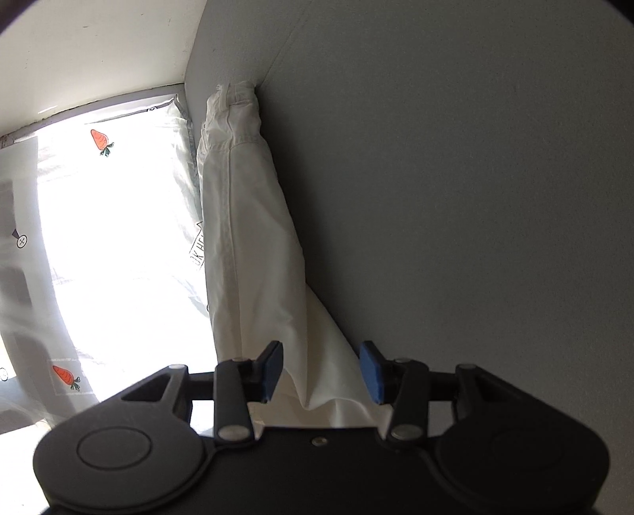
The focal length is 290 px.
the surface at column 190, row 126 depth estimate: 48.7 cm
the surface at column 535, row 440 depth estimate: 4.3 cm
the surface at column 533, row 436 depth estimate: 4.4 cm
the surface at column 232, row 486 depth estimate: 3.9 cm
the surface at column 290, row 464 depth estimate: 4.6 cm
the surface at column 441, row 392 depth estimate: 8.1 cm
